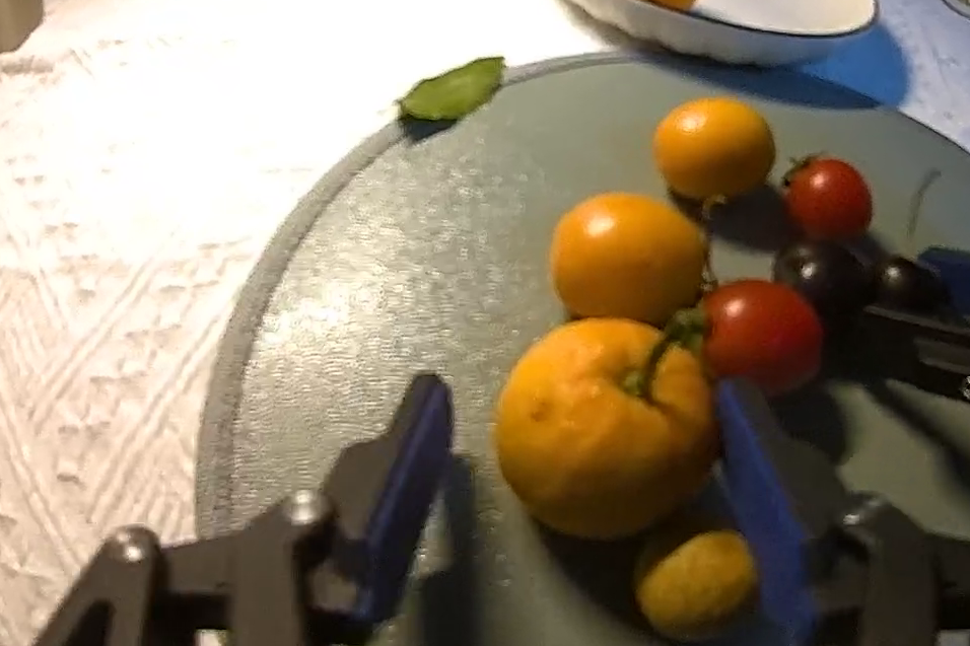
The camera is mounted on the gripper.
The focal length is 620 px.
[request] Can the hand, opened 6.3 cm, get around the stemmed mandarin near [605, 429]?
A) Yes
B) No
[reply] A
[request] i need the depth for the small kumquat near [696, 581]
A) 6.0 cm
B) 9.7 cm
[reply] B
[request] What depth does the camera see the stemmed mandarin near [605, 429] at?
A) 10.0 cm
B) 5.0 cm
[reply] A
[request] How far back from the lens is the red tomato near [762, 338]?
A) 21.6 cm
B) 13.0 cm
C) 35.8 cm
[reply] B
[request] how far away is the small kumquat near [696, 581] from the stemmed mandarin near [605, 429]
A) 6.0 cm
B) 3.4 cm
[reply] B
